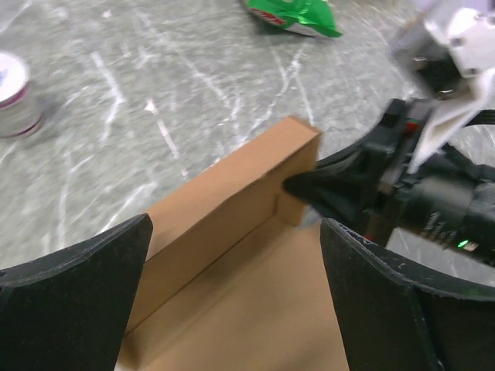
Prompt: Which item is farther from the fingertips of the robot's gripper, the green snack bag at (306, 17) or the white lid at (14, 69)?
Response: The green snack bag

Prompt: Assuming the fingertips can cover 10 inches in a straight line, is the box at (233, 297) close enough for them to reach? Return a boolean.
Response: True

